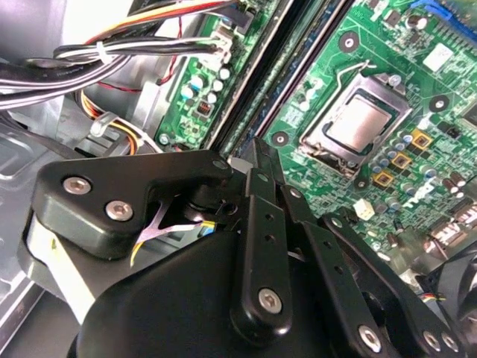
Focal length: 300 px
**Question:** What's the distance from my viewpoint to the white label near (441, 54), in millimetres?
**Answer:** Its depth is about 176 millimetres.

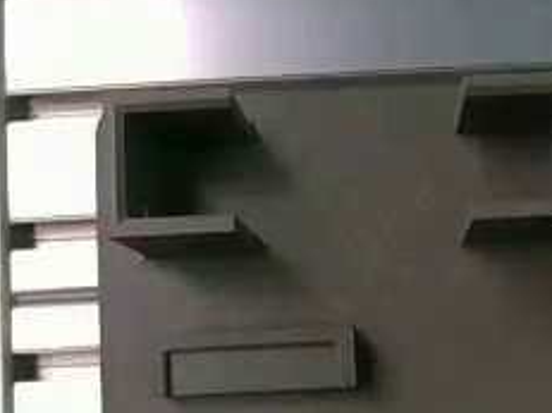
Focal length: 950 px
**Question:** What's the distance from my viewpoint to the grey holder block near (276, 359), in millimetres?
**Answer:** Its depth is about 267 millimetres.

